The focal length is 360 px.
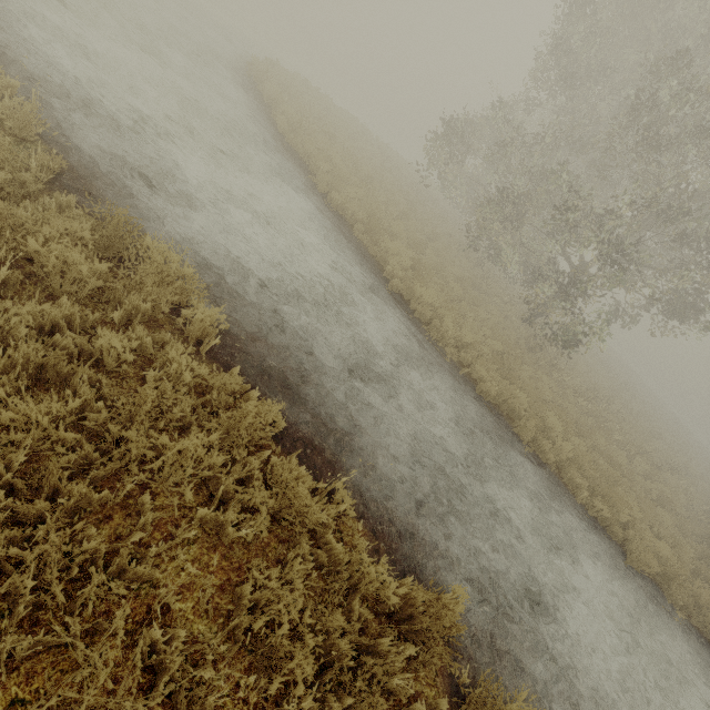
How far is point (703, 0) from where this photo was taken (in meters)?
11.4

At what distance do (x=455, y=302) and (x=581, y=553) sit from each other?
801cm

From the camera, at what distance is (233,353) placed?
479 centimetres

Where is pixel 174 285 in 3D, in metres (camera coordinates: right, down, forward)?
(-2.11, -0.81, 4.15)

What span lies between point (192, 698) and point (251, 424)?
2.16 meters

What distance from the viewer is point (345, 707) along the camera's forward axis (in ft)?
9.55

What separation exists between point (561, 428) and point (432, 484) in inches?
239

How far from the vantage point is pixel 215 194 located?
293 inches

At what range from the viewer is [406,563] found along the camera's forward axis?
441 centimetres

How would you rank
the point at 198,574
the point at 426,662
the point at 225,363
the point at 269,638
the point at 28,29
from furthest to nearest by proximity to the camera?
the point at 28,29, the point at 225,363, the point at 426,662, the point at 198,574, the point at 269,638

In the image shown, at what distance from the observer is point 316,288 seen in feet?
24.9

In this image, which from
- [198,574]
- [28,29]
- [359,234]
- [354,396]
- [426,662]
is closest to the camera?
[198,574]

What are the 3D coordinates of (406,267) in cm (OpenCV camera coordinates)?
(167, -281, 1146)

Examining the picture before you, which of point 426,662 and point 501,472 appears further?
point 501,472

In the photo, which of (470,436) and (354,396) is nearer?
(354,396)

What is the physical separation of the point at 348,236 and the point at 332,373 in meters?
6.16

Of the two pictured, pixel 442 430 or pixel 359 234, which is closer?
pixel 442 430

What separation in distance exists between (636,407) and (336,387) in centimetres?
2755

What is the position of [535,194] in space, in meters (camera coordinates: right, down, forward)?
(7.42, -6.60, 14.61)

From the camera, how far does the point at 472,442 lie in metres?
7.55

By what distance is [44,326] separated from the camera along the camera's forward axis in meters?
3.28

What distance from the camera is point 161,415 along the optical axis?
3277 millimetres
